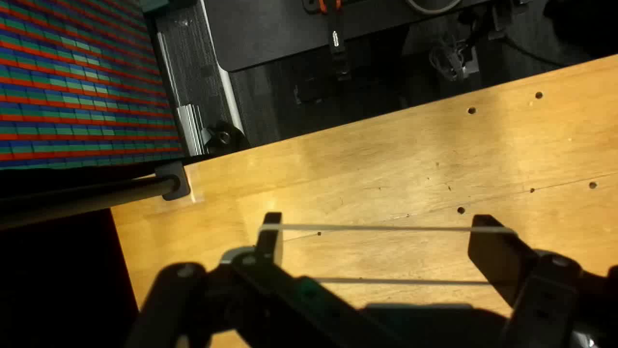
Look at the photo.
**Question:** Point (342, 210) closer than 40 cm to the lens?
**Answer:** no

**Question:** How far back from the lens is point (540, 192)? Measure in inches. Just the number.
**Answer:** 18.1

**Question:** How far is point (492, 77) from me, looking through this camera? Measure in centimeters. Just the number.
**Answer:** 123.4

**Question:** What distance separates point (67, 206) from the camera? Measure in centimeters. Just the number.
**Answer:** 34.4

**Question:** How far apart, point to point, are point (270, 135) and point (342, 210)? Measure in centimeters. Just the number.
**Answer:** 97.1

